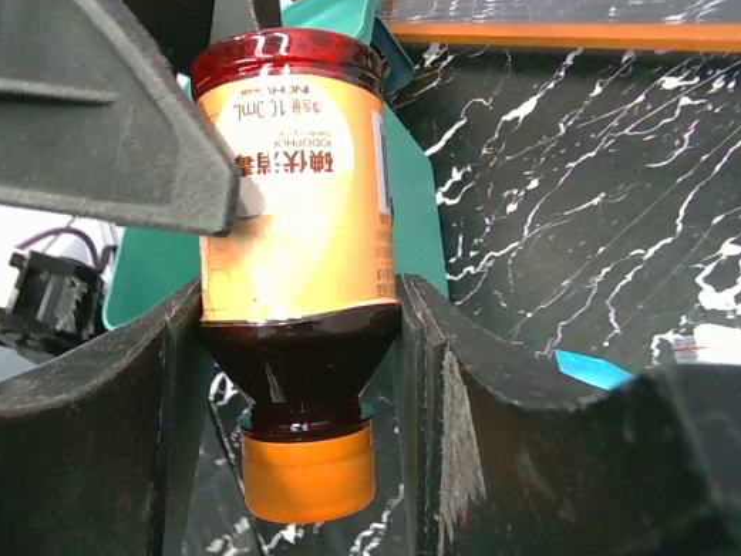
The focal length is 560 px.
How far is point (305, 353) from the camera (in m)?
0.106
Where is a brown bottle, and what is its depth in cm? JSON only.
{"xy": [302, 317], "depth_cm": 10.5}
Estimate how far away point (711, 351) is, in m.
0.283
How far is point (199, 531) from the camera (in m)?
0.085
